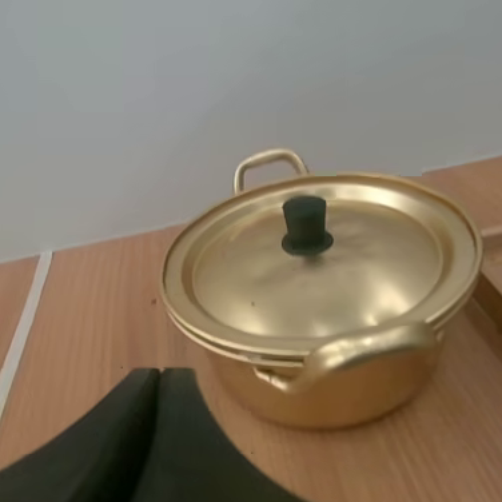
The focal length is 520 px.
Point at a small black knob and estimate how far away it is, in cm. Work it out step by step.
Location: (306, 224)
Endpoints: (307, 195), (307, 255)
Size in pixels = 255 - 195 = 60 px
True size: about 3.1 cm
Distance from the camera = focal length * true size / size in pixels = 520 * 3.1 / 60 = 26.9 cm
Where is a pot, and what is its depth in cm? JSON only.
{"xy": [354, 389], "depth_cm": 23.6}
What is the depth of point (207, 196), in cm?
48.4
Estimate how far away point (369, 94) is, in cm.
44.6
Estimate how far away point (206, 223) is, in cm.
32.9
